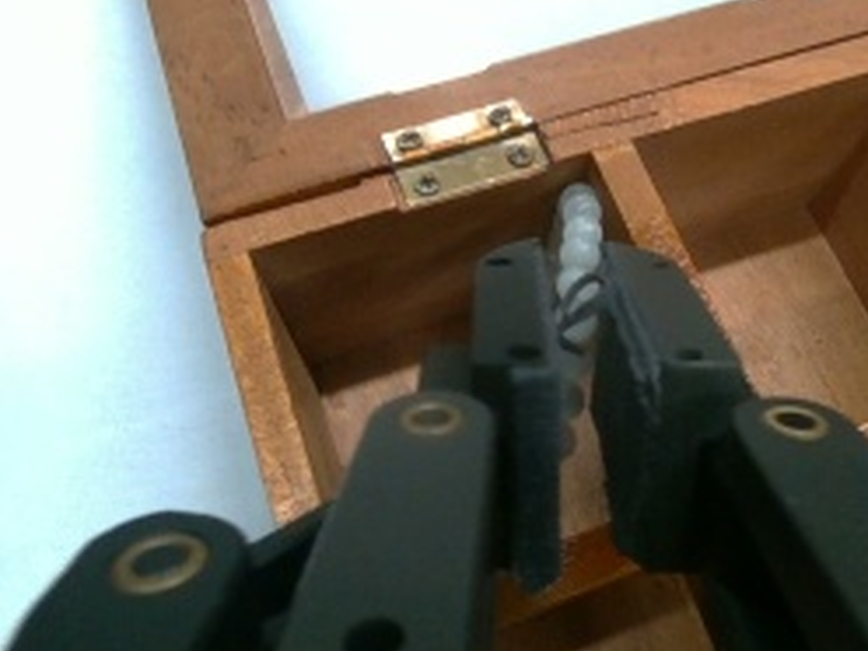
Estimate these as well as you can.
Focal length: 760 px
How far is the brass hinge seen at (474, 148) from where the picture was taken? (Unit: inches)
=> 4.9 in
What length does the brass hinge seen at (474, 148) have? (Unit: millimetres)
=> 24 mm
